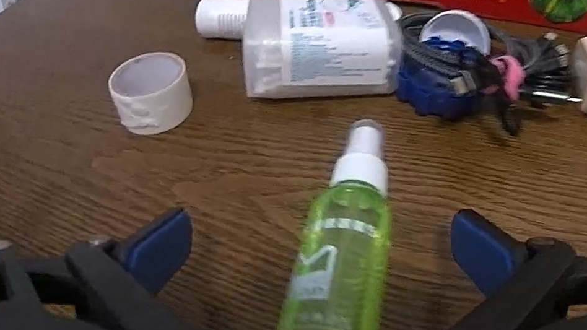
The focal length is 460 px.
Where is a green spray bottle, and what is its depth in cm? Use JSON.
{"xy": [345, 254], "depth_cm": 14.2}
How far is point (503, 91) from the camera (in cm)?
20.8
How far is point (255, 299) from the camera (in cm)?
16.1
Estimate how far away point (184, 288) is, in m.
0.164
